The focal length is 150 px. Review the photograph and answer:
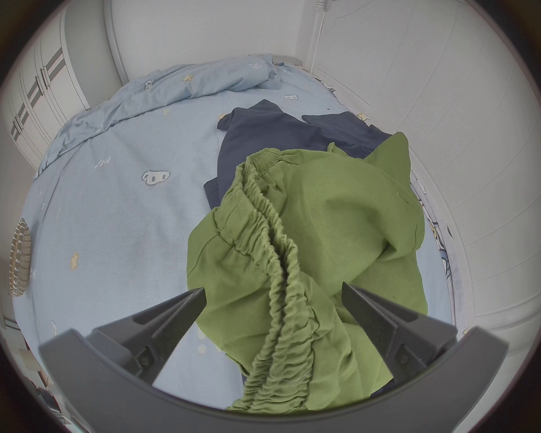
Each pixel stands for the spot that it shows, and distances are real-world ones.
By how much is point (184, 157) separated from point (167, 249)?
162mm

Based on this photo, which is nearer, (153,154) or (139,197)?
(139,197)

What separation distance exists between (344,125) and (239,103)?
0.928 ft

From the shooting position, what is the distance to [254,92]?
36.3 centimetres

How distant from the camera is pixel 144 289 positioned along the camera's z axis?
135mm

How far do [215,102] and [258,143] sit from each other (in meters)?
0.250

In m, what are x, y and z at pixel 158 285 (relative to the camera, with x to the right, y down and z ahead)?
(-0.135, 0.082, 0.140)

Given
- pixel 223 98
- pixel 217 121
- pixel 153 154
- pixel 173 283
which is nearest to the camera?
pixel 173 283

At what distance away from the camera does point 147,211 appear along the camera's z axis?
17.9cm

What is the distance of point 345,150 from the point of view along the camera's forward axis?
0.855 ft

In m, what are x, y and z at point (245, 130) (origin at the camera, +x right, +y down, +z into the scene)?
(-0.044, -0.154, 0.236)

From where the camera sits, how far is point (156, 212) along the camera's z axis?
18.0cm

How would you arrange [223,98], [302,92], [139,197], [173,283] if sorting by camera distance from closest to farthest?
[173,283] < [139,197] < [223,98] < [302,92]

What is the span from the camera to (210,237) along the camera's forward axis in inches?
4.18

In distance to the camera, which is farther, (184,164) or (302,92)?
(302,92)

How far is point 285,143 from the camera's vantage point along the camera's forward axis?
0.243 metres

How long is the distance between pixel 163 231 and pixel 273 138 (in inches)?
9.05

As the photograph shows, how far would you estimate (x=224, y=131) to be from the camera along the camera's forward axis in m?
0.263

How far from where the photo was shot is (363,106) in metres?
0.370

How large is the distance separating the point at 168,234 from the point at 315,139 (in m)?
0.294

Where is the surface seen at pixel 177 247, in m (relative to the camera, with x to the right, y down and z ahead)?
(-0.117, 0.038, 0.163)

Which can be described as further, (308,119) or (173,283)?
(308,119)

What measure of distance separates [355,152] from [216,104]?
367mm
